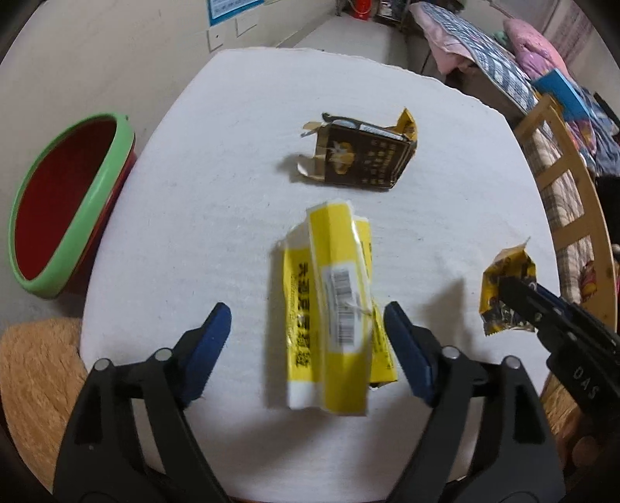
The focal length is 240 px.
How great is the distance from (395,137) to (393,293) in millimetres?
119

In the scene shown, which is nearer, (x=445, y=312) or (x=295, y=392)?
(x=295, y=392)

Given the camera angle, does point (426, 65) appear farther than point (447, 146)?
Yes

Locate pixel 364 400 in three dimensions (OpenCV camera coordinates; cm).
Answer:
(2.9, 8.1, 10.1)

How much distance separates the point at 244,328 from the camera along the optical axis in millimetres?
150

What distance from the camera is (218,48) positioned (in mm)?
569

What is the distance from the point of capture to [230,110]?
8.72 inches

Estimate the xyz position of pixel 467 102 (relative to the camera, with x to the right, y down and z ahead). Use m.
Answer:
(0.274, -0.244, 0.286)

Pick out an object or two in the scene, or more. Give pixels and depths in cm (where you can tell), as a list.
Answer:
- table (240, 163): 19.6 cm
- brown carton (360, 156): 17.5 cm
- red bin (62, 201)
- yellow box (333, 305): 11.7 cm

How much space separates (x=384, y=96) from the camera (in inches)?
9.92

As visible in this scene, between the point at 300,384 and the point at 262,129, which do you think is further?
the point at 262,129

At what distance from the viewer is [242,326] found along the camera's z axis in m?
0.15

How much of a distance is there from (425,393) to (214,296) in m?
0.14

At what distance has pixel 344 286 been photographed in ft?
0.39

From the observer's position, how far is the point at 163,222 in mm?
171

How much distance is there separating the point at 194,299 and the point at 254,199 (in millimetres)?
90

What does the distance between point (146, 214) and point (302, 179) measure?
0.14 meters

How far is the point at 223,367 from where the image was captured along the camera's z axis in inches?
5.45
